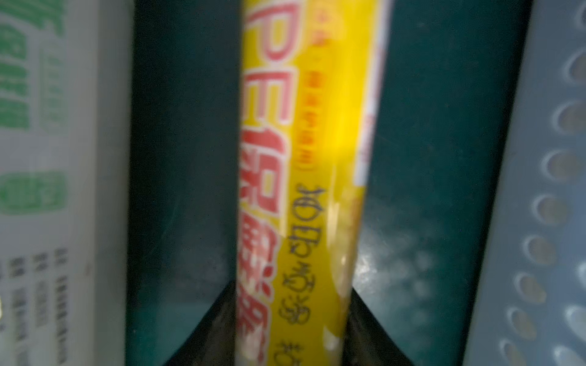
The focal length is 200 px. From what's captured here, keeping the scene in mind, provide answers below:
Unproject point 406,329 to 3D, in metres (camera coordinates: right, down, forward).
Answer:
(0.059, 0.072, 0.104)

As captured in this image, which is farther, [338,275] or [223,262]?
[223,262]

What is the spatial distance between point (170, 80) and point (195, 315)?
0.322ft

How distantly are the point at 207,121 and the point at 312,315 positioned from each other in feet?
0.243

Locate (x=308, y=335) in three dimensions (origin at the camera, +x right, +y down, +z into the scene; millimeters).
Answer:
(5, 44, 62)

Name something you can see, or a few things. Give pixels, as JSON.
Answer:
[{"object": "yellow roll", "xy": [304, 159]}]

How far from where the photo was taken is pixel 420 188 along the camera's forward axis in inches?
3.52

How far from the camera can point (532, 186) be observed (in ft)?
0.236

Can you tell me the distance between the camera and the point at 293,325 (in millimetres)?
61

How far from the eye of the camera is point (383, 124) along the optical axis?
0.083 m

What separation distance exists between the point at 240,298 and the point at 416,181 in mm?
82

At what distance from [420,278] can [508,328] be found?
0.032 meters

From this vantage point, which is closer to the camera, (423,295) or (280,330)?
(280,330)

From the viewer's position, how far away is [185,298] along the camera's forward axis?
0.314ft

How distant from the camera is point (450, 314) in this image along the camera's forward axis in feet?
0.338

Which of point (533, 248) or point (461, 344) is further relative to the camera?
point (461, 344)

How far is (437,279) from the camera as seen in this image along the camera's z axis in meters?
0.099

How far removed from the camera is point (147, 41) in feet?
0.245
